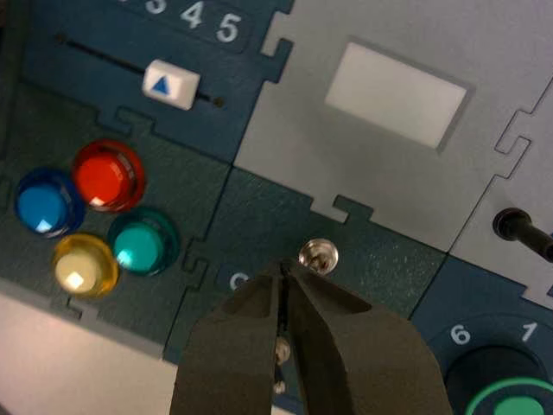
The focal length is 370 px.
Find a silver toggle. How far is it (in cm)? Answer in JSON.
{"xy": [318, 253], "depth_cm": 16.3}
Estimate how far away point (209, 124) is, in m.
0.15
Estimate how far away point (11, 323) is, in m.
0.20
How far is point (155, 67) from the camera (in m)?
0.14
